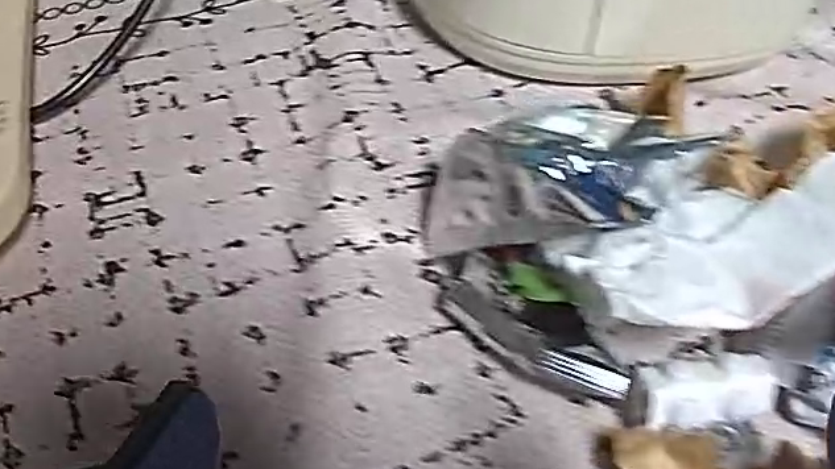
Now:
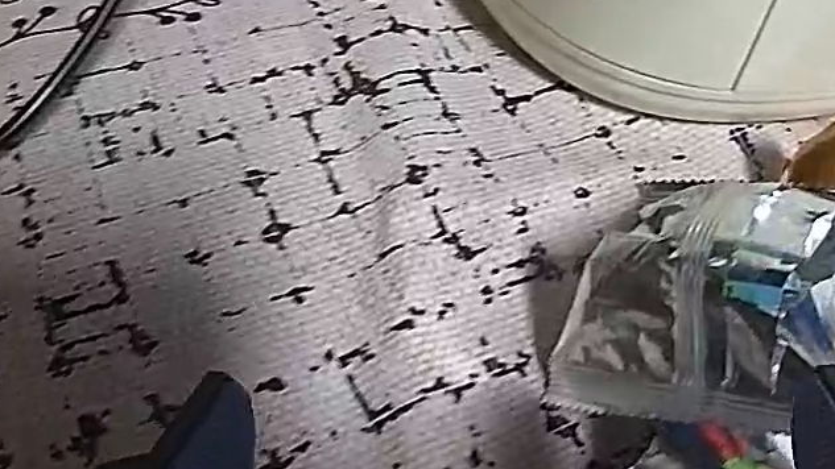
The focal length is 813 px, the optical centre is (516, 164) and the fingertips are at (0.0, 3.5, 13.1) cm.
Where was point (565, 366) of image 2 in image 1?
[431, 229]
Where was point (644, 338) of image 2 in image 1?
[477, 201]
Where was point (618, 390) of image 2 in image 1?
[459, 237]
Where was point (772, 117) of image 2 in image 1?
[632, 80]
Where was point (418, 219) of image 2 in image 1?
[347, 144]
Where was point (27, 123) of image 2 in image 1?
[83, 88]
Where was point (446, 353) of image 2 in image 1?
[355, 225]
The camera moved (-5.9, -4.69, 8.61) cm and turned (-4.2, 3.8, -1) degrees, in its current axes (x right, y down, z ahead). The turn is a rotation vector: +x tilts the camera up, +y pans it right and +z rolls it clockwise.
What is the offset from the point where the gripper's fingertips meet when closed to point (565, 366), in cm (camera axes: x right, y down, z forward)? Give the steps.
Same point in image 1: (431, 229)
Lens distortion: small
Without the rotation = (431, 229) rotated by (4.2, -3.8, 1) degrees = (376, 168)
Shift in y = 168 - 366 = -198 px
Pixels from centre = 168 - 164 = 4 px
Depth = (focal length * move down - pixels from centre * move ahead) / shift = (813 * (-4.69) - 4 * 8.61) / (-198) = (-3812.97 - 34.44) / (-198) = -3847.41 / (-198) = 19.4 cm
Right of the camera = (x - centre x) * depth / focal length = (565 - 516) * 19.4 / 813 = 1.2 cm
Down from the camera = (y - centre y) * depth / focal length = (366 - 164) * 19.4 / 813 = 4.8 cm
Offset = (right, down, depth) - fingertips = (1.2, 4.8, 19.4) - (0.0, 3.5, 13.1) = (1.2, 1.3, 6.3) cm
Between the fingers? no
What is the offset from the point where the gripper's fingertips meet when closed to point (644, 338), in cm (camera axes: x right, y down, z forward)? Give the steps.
Same point in image 1: (477, 201)
Lens distortion: small
Without the rotation = (477, 201) rotated by (4.2, -3.8, 1) degrees = (423, 140)
Shift in x = 423 - 644 = -221 px
Pixels from centre = 423 - 516 = -93 px
Depth = (focal length * move right - pixels from centre * move ahead) / shift = (813 * (-5.9) - (-93) * 8.61) / (-221) = (-4796.7 - (-800.73)) / (-221) = -3995.97 / (-221) = 18.1 cm
Right of the camera = (x - centre x) * depth / focal length = (644 - 516) * 18.1 / 813 = 2.8 cm
Down from the camera = (y - centre y) * depth / focal length = (338 - 164) * 18.1 / 813 = 3.9 cm
Offset = (right, down, depth) - fingertips = (2.8, 3.9, 18.1) - (0.0, 3.5, 13.1) = (2.8, 0.4, 5.0) cm
Between the fingers? no
